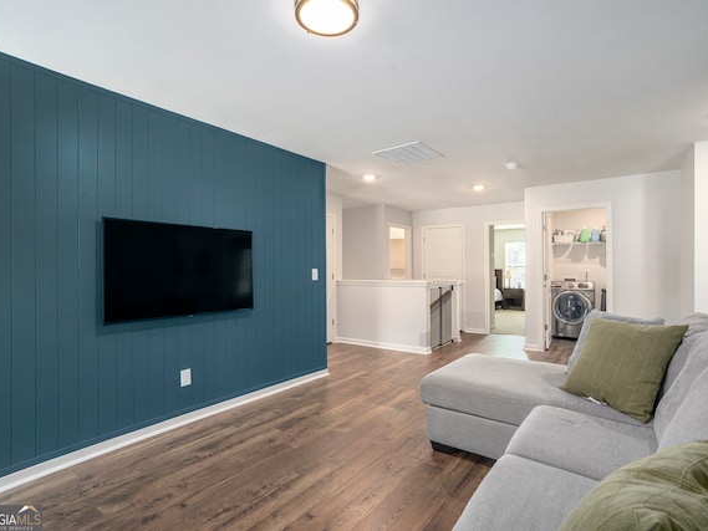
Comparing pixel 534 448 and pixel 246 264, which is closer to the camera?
pixel 534 448

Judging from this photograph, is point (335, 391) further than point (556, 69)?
Yes

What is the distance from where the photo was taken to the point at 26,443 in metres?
2.26

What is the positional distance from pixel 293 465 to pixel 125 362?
1410 mm

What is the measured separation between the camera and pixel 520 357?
501 centimetres

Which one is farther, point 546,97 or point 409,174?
point 409,174

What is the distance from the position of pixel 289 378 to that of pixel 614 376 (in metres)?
2.90

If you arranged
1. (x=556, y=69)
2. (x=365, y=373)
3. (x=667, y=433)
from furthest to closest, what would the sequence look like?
1. (x=365, y=373)
2. (x=556, y=69)
3. (x=667, y=433)

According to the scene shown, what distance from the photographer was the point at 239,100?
278 centimetres

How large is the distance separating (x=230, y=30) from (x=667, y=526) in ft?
7.84

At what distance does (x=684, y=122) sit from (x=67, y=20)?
4401 mm

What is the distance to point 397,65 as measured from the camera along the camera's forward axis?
230 centimetres

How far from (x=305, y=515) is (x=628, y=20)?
2.94 meters

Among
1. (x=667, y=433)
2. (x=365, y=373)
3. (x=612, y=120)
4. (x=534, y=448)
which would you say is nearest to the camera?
(x=667, y=433)

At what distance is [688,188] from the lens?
3.96 meters

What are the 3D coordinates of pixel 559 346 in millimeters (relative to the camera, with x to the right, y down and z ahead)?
(3178, 1252, 5758)

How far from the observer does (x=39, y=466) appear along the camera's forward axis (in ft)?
7.55

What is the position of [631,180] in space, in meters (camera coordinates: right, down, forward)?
(3.69, -1.12, 4.92)

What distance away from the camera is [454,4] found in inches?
69.3

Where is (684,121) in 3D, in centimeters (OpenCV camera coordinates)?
(278, -121, 311)

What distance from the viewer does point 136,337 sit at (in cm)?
278

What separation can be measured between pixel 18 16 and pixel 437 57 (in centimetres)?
217

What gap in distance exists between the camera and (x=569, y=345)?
5847 millimetres
